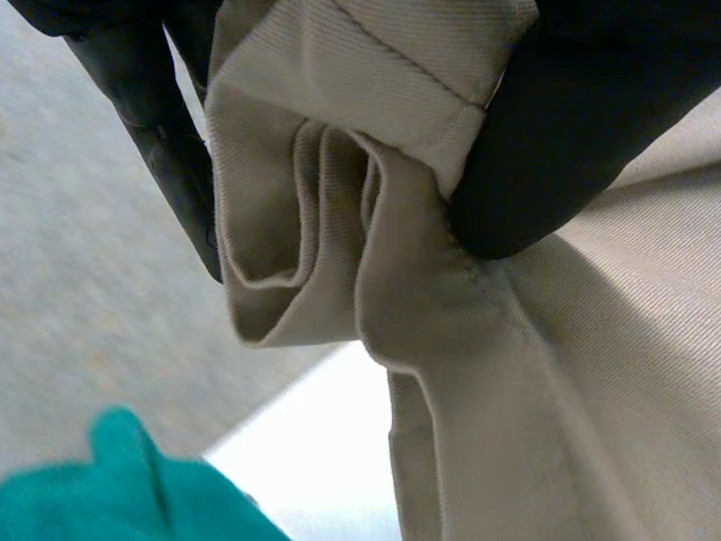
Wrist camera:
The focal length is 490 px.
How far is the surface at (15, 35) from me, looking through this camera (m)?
0.45
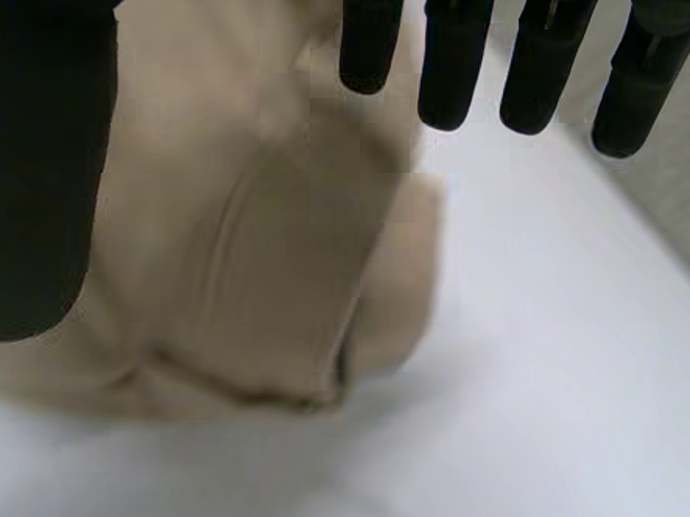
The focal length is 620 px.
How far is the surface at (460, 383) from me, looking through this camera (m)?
0.29
